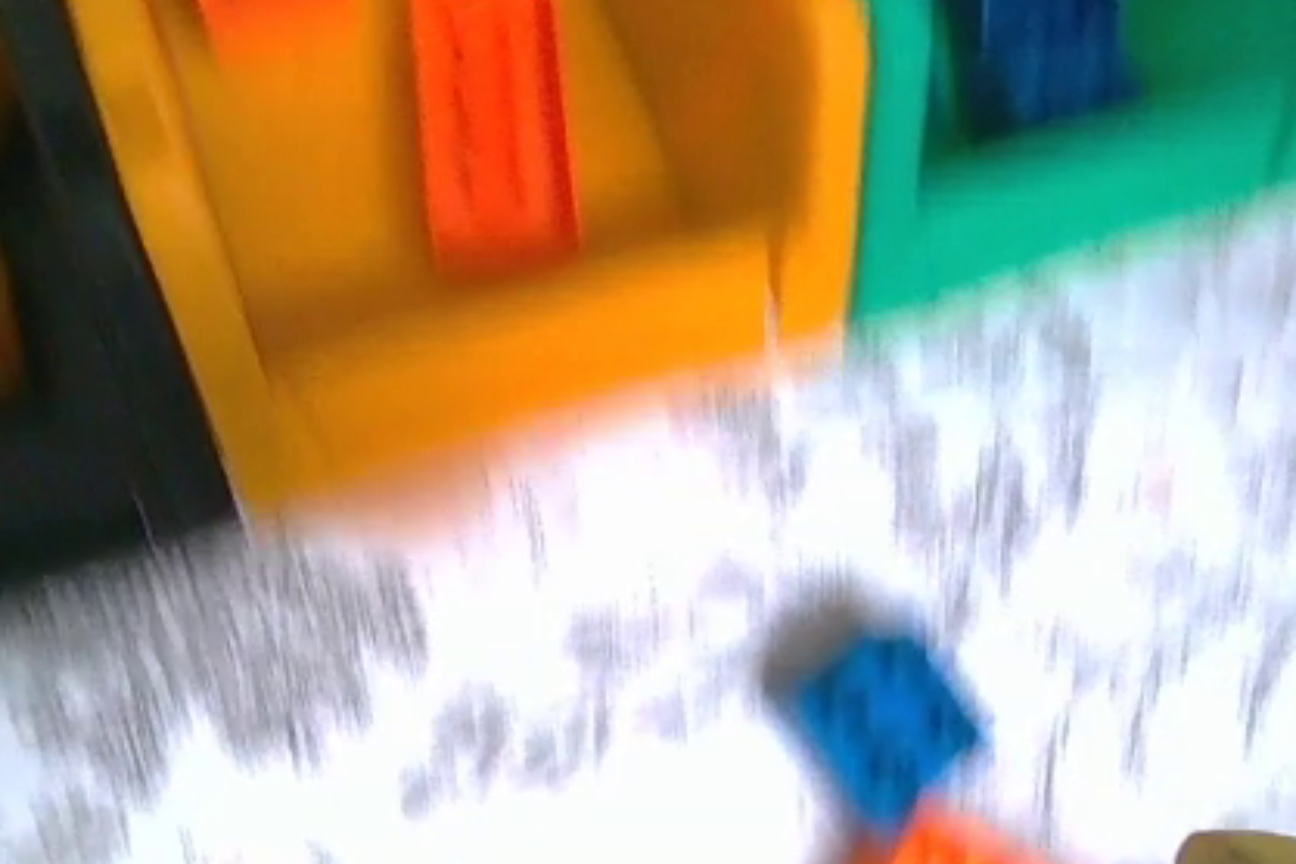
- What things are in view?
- A black bin, an orange-yellow bin, a green bin, some red-orange and blue blocks, a white and grey surface, and part of a tan object at the lower right corner.
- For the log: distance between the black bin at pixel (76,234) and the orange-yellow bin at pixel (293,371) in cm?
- About 4.3 cm.
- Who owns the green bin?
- The photo can't show who owns it, so I can't tell.
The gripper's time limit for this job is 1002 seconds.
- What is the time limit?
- 1002 seconds
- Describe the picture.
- A blurry view shows colored bins side by side on a white and grey surface, with blocks inside some of them and a blue and a red-orange one outside in front.
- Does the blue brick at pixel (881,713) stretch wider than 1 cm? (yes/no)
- Yes.
